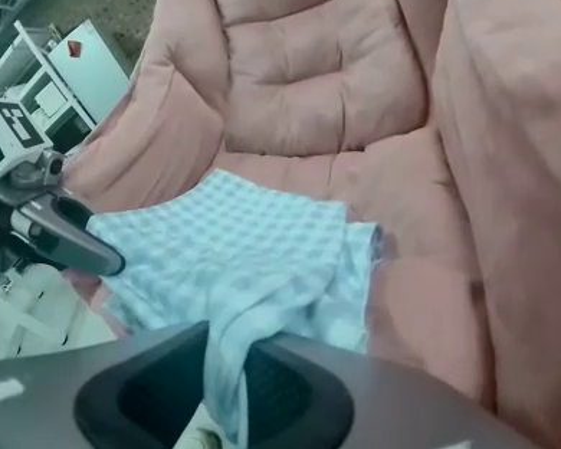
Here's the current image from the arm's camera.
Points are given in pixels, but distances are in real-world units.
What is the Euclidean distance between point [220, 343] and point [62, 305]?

~158.9 centimetres

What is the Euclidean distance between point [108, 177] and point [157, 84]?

~19.3 centimetres

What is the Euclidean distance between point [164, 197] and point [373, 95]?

~34.2 centimetres

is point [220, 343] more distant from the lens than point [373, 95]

No

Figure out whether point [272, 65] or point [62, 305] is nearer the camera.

Point [272, 65]

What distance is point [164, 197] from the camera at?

~29.3 centimetres

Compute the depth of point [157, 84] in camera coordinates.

~29.1 centimetres

